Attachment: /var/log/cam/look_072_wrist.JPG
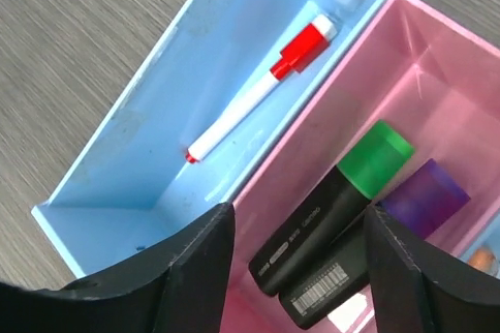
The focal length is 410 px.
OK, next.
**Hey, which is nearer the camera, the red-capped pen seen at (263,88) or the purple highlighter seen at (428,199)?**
The purple highlighter.

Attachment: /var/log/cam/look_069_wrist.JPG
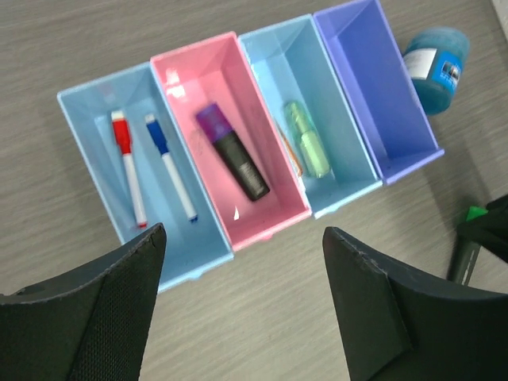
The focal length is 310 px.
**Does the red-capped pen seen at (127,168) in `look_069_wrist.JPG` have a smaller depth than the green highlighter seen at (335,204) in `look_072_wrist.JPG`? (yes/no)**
No.

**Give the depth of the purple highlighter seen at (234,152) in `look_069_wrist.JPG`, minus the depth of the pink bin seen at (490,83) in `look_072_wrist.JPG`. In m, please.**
0.152 m.

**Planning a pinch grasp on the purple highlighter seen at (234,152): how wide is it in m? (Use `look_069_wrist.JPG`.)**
0.025 m.

